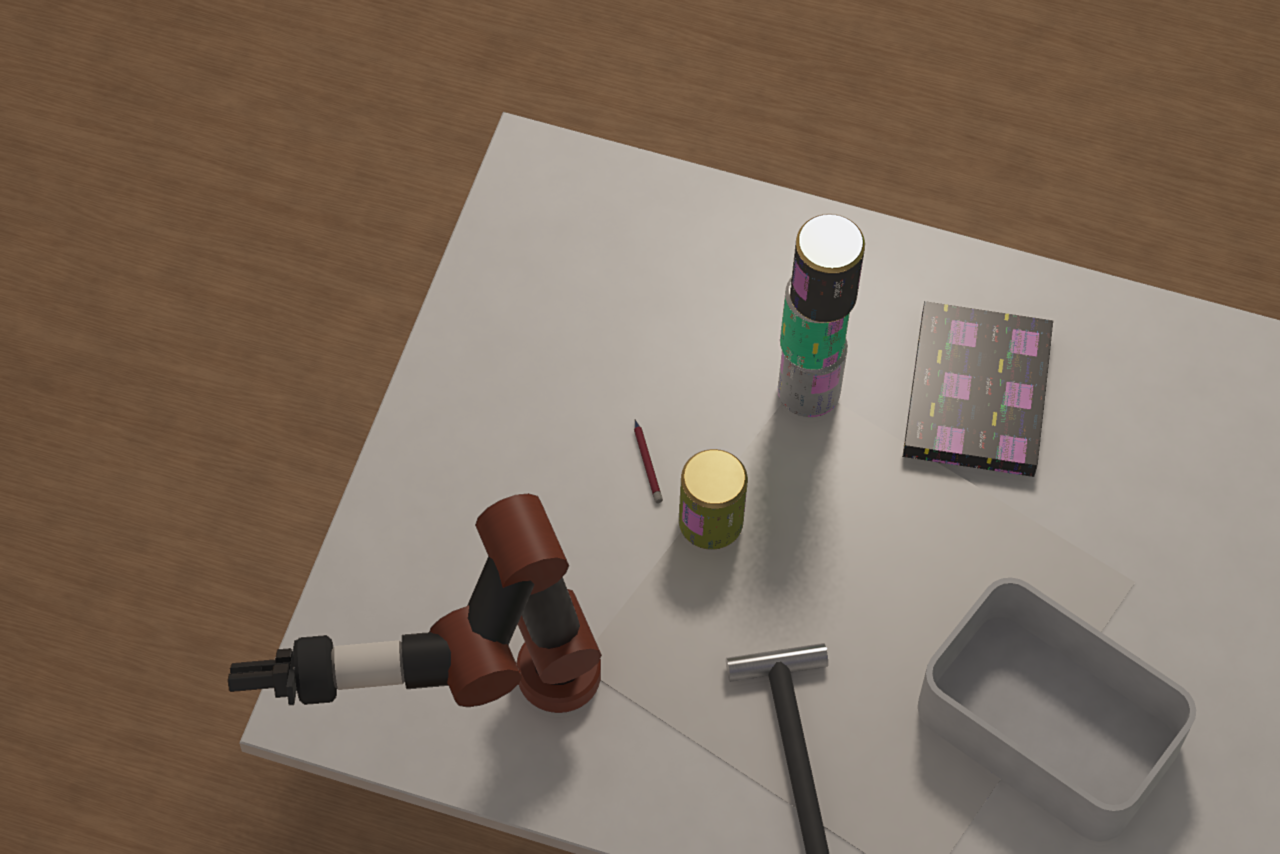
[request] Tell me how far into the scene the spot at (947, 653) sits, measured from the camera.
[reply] 9.7 ft
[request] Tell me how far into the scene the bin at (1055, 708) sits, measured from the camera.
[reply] 9.8 ft
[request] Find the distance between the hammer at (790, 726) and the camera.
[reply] 9.7 ft
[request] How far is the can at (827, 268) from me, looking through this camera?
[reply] 9.5 ft
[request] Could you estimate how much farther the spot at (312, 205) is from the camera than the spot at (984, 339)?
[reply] 4.1 ft
